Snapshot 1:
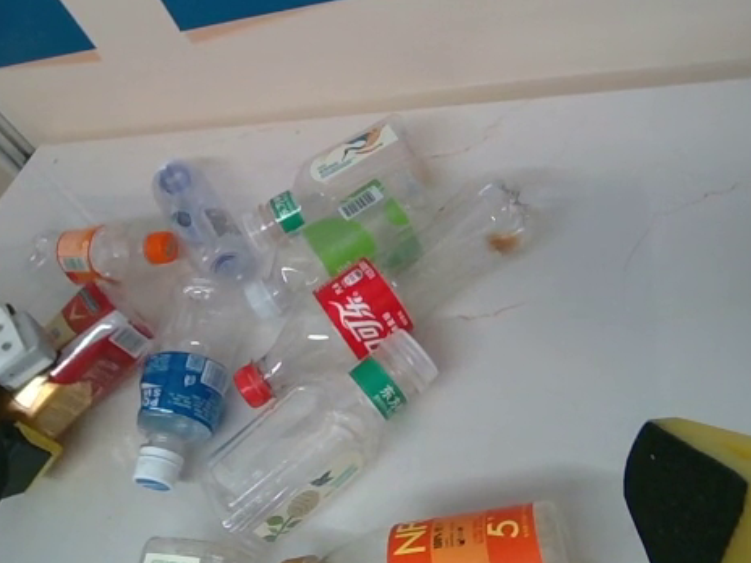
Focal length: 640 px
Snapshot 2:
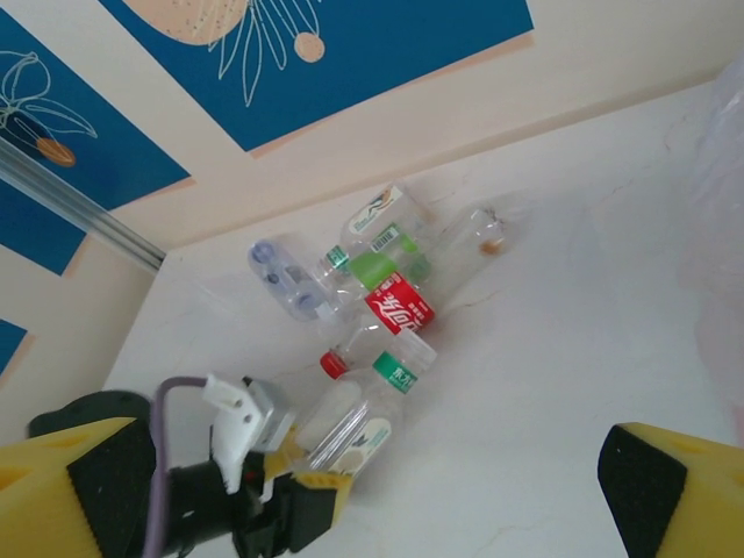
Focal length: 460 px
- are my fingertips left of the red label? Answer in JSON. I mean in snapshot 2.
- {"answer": true}
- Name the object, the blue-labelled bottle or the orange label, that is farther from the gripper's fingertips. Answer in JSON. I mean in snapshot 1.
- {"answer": "blue-labelled bottle"}
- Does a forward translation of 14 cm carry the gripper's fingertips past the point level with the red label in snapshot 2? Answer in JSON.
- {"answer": false}
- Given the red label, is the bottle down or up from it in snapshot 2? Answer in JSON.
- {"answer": "down"}
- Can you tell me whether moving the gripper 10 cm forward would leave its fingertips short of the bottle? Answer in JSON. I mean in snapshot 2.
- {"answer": true}
